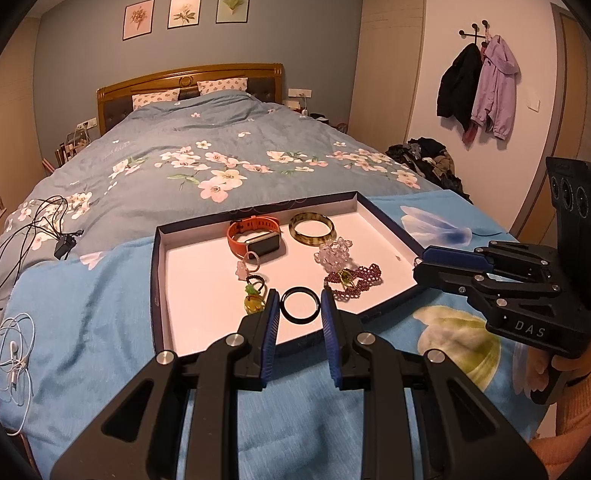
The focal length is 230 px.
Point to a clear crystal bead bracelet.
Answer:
(333, 253)

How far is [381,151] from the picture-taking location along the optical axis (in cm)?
210.7

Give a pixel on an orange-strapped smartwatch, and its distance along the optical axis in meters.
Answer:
(255, 240), 0.255 meters

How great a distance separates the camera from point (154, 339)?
0.14 metres

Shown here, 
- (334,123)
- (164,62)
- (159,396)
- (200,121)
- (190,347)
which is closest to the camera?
(159,396)

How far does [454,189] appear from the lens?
4.342 feet

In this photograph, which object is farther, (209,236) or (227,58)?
(227,58)

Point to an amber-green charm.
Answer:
(254, 294)

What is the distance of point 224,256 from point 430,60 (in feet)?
6.85

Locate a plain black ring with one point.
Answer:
(300, 322)

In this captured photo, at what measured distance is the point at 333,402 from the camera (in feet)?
0.49

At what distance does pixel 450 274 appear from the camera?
132 millimetres

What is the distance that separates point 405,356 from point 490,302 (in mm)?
74

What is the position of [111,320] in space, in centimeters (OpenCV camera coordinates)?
(-18.9, 8.4, 17.3)

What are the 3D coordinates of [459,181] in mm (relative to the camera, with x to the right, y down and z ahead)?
(1182, -418, 1334)

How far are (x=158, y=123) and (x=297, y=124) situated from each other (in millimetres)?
861

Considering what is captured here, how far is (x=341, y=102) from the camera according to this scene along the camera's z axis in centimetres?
227.8

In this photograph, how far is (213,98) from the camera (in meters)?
1.51

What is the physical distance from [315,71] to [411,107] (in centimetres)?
106.3

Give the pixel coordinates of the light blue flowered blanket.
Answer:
[89,294]

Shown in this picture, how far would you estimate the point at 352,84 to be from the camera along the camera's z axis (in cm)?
215.8

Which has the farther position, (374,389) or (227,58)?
(227,58)

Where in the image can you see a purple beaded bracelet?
(363, 279)
